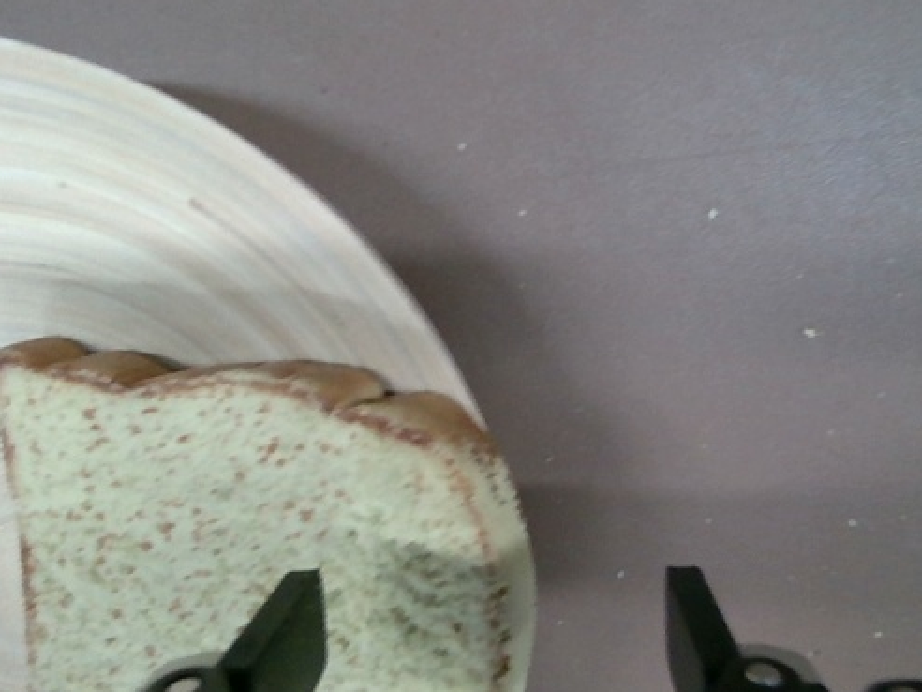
Input: In a 1x2 grid whose cells are indexed by increasing x, which cell contains the plate seen at (x=111, y=218), column 0 or column 1?
Output: column 0
Input: Suppose the plate seen at (x=111, y=218) gets bumped leftward in the photo. Does that move it toward the centre?
Output: no
